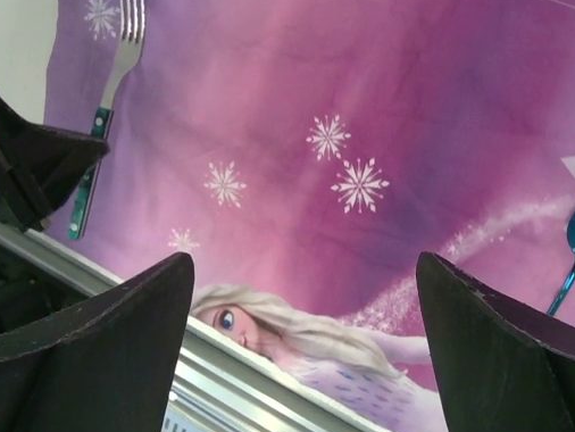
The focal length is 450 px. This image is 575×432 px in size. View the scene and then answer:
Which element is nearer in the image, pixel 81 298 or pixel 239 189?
pixel 239 189

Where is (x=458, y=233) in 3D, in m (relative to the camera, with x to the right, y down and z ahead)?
(0.127, 0.013, 0.325)

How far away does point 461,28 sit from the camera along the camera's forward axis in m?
0.285

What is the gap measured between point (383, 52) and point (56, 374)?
11.58 inches

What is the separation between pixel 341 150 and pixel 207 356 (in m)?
0.271

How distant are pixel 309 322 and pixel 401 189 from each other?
153mm

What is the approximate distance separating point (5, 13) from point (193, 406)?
1.459 feet

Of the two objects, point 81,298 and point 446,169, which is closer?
point 446,169

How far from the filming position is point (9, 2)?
0.428 metres

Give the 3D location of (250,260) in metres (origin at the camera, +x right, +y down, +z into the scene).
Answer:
(-0.033, 0.040, 0.410)

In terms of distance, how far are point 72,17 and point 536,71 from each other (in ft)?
1.270

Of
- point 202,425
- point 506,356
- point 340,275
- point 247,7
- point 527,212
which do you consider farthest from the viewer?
point 202,425

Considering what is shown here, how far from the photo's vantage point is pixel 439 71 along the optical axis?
0.298 metres

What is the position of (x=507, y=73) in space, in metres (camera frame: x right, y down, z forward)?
(0.146, -0.095, 0.283)

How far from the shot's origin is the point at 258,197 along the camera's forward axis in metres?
0.375

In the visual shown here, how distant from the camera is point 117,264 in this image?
1.560 ft

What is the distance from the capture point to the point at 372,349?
1.282ft

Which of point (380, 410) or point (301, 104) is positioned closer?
point (301, 104)

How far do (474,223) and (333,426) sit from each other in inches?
9.93

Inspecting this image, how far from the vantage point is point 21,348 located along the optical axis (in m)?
0.074

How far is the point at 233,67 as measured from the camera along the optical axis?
1.162 feet

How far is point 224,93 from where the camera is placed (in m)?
0.363

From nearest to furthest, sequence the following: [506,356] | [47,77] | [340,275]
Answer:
[506,356]
[340,275]
[47,77]
